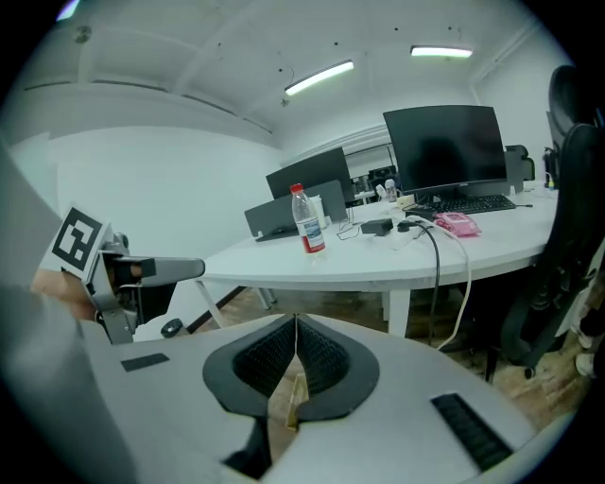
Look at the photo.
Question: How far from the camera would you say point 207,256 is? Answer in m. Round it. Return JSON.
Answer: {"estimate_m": 1.6}

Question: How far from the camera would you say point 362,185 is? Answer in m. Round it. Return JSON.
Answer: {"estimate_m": 3.5}

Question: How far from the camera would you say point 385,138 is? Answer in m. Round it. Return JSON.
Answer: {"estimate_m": 2.7}

